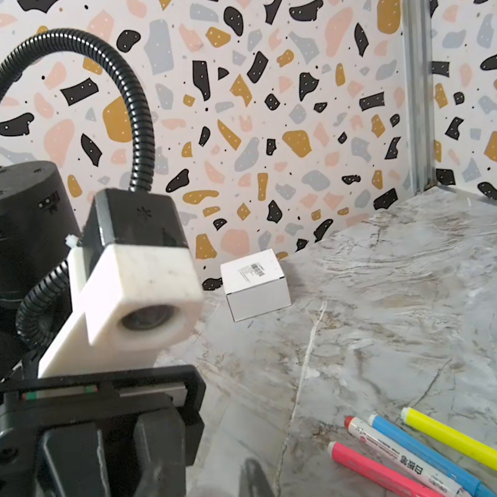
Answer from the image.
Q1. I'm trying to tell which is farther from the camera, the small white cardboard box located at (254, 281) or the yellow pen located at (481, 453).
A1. the small white cardboard box

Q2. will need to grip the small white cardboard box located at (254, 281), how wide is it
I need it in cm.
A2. 9.1 cm

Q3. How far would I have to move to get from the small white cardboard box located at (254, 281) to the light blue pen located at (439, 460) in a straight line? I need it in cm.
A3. 30.7 cm

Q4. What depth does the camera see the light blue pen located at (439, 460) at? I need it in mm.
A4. 340 mm

